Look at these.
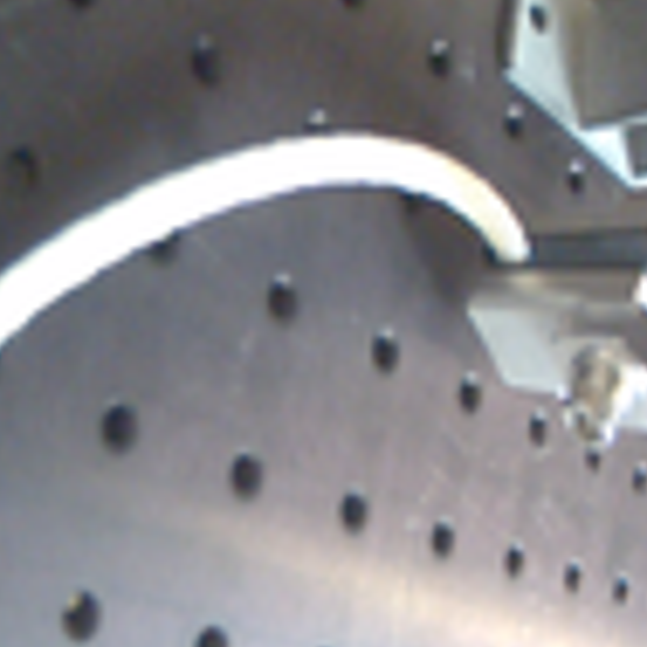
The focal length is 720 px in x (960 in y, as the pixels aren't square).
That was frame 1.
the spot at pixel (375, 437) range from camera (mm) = 143
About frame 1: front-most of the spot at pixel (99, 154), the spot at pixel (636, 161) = spot at pixel (99, 154)
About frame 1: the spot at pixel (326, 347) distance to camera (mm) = 137
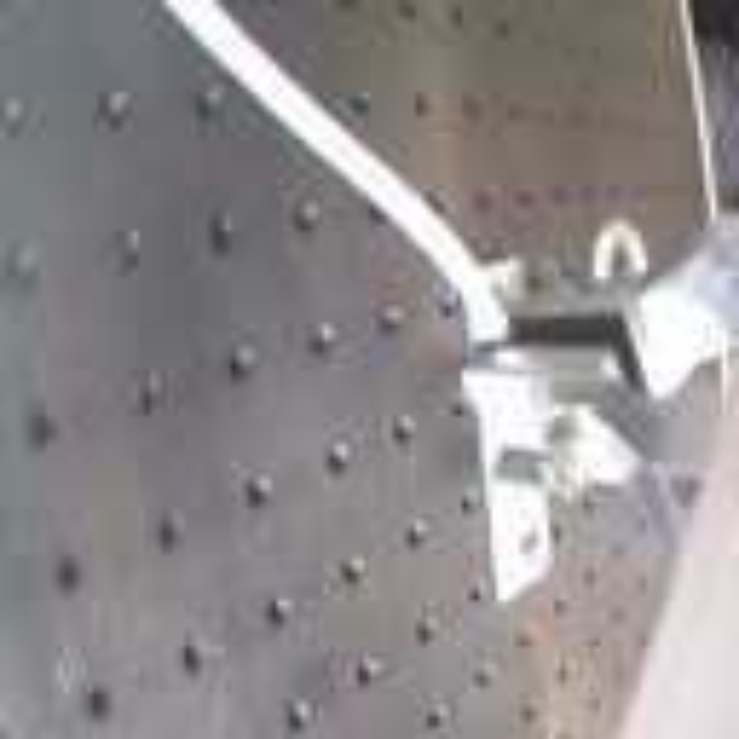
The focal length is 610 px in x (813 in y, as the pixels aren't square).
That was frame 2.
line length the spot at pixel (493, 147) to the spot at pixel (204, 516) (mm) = 139
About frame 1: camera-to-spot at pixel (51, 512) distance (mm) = 109
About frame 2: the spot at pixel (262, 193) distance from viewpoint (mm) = 151
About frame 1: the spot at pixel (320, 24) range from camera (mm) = 136
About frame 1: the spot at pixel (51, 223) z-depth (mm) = 110
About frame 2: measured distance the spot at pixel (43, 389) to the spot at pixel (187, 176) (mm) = 50
